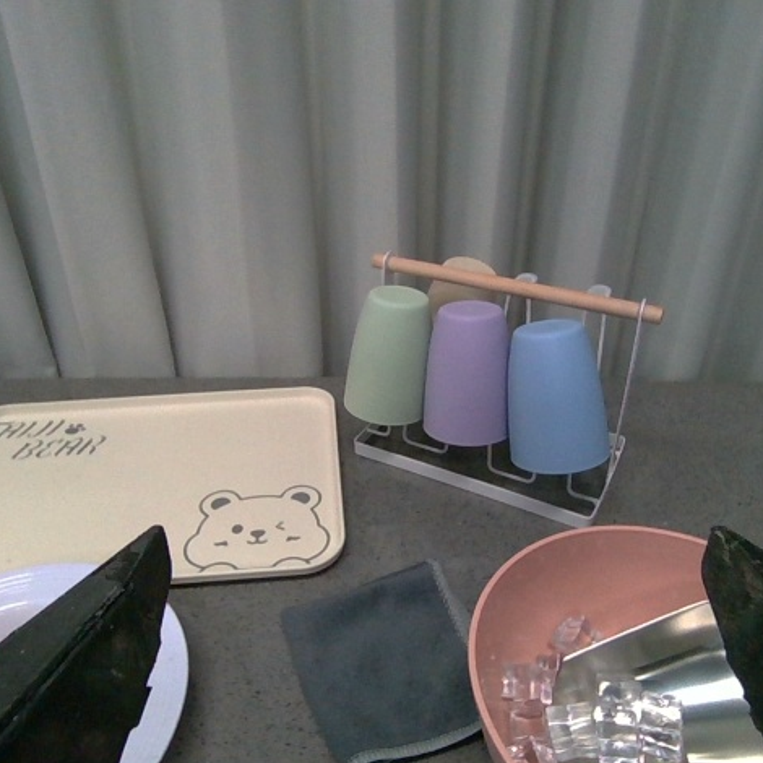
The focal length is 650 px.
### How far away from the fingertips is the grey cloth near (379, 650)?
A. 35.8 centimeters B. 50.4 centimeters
A. 35.8 centimeters

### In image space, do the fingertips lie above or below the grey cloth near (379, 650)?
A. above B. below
A. above

